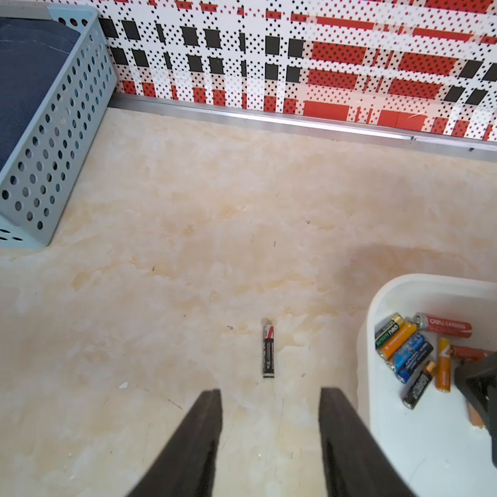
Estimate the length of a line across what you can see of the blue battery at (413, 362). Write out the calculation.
Actual size ≈ 4.4 cm
Opposite edges: (399, 380), (429, 343)
Apparent size = √((429 − 399)² + (380 − 343)²) = 48 px
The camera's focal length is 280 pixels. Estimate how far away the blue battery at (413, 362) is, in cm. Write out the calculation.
Distance = focal length × actual size ÷ apparent size = 280 × 4.4 ÷ 48 = 25.7 cm
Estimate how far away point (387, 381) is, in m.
0.252
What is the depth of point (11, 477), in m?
0.213
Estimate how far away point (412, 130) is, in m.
0.440
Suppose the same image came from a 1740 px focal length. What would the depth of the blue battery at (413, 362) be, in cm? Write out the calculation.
Distance = focal length × actual size ÷ apparent size = 1740 × 4.4 ÷ 48 = 159.5 cm
